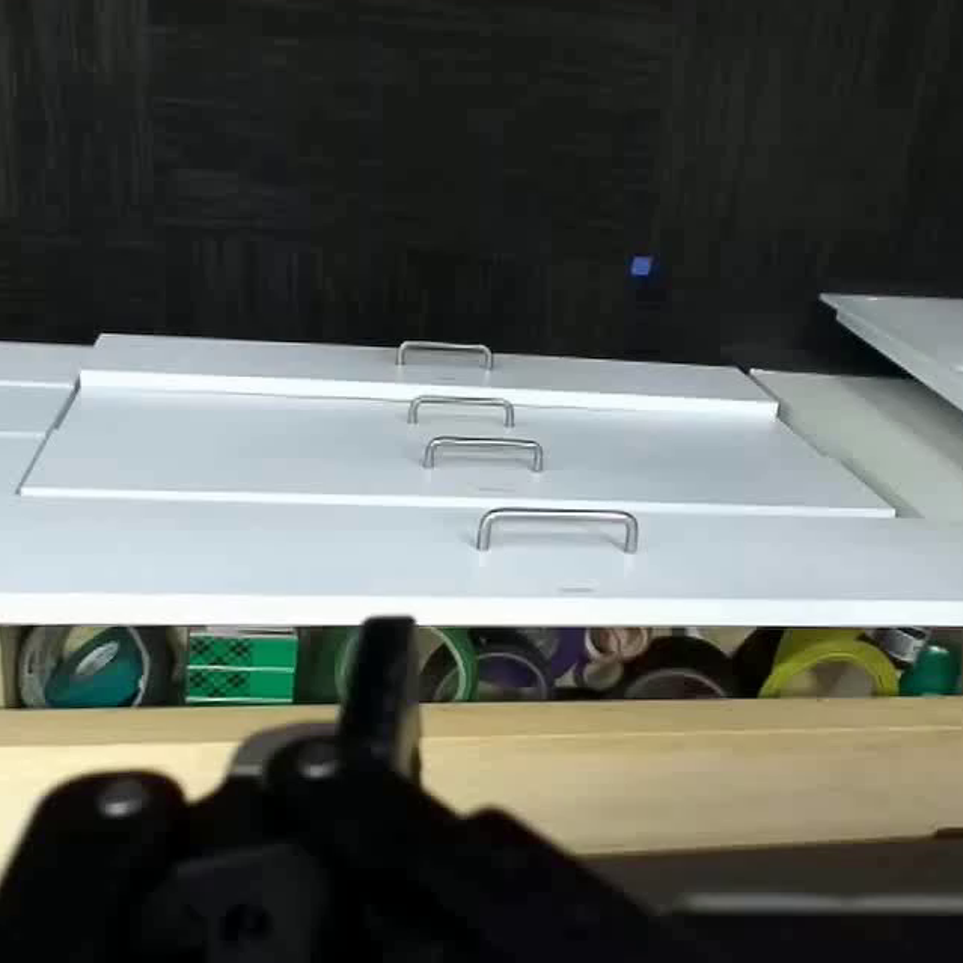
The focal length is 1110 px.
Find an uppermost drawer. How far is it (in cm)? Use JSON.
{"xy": [158, 363], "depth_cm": 120.7}
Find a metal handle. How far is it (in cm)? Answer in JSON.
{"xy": [499, 514], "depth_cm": 74.7}
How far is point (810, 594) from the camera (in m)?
0.716
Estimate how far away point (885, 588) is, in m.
0.738
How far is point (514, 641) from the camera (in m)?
0.778
